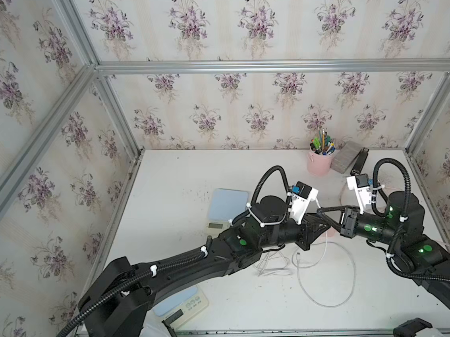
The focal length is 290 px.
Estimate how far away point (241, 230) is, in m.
0.631
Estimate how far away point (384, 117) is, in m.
1.160
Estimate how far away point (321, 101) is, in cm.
110.0
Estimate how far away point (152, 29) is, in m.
0.888
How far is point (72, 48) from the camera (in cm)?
86.1
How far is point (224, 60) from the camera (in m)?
0.973
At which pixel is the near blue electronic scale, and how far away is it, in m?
(181, 308), 0.803 m
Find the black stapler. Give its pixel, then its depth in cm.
(362, 156), 118.8 cm
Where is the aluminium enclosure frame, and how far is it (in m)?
(97, 70), 0.931 m
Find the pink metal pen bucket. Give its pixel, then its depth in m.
(319, 165), 1.110 m
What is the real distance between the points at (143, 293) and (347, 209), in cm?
44.2
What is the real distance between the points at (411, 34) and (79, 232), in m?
1.216
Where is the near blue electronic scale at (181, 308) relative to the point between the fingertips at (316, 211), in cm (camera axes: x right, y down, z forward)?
-35.9, 28.0, 8.8
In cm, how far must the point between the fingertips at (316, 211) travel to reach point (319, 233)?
5.6
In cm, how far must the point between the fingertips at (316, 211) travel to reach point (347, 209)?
8.4
